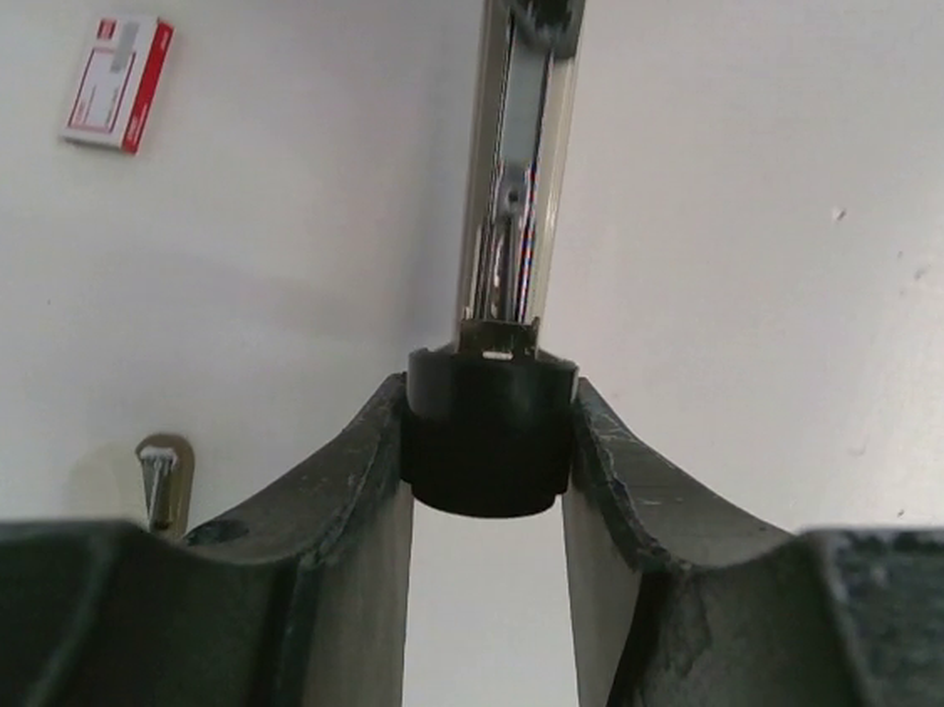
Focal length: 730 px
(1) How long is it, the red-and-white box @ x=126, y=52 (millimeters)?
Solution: approx. 66mm
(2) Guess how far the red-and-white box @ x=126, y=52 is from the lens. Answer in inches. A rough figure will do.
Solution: approx. 14in
